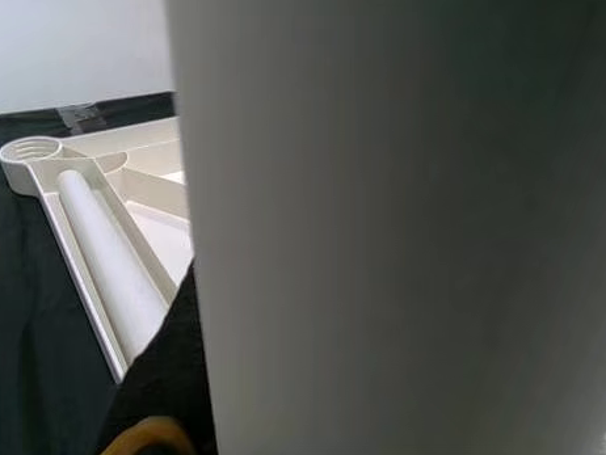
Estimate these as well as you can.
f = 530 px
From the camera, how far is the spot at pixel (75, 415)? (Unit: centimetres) 28.7 centimetres from the camera.
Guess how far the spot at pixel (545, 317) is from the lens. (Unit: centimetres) Around 5.0 centimetres.
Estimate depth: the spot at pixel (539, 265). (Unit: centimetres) About 4.8 centimetres from the camera.
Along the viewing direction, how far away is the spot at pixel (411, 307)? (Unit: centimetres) Depth: 5.0 centimetres.
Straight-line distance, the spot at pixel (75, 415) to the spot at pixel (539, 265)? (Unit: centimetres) The distance is about 29.7 centimetres.
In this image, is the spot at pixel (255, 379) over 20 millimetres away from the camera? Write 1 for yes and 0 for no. 1
